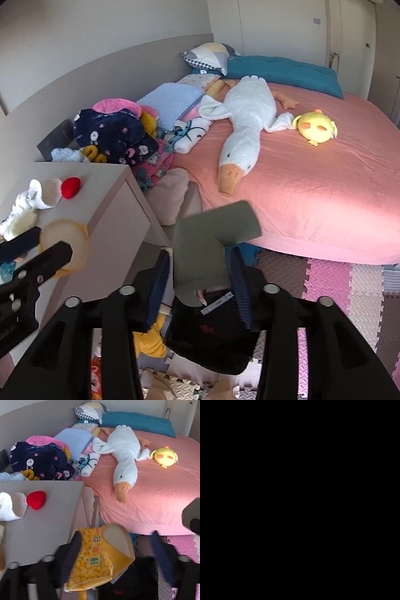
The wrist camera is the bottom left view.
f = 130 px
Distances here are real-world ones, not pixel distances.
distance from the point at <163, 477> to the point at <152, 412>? 90.6 in.
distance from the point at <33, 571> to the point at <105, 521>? 31.6 in.
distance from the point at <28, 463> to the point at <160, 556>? 22.5 in.
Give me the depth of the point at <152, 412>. 83.5 in.
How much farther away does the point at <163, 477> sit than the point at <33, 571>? 28.5 in.
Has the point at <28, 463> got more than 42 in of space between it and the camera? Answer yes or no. No.
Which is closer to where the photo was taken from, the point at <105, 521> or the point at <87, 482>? The point at <87, 482>.
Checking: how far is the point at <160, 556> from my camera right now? 3.1 in.
